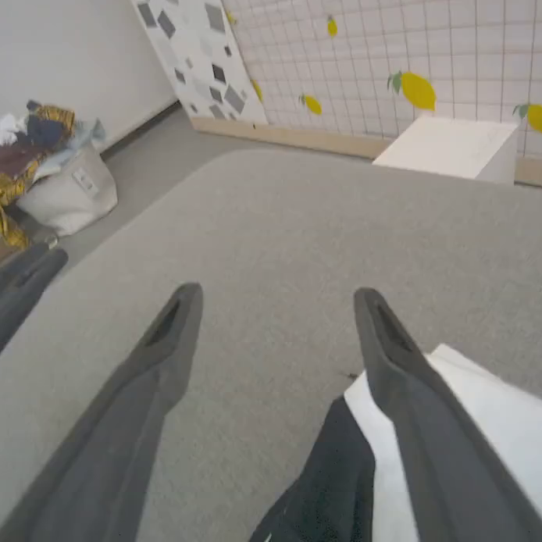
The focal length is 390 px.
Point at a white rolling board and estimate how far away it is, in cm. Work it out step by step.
Location: (447, 146)
Opposite edges: (398, 138), (514, 154)
Size in the image = sqrt((514 - 398)^2 + (154 - 138)^2) = 117 px
Physical size ≈ 23.3 cm
Depth = focal length * physical size / size in the image = 390 * 23.3 / 117 = 77.7 cm
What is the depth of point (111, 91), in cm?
185.6
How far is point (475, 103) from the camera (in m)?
0.79
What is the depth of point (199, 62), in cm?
137.6
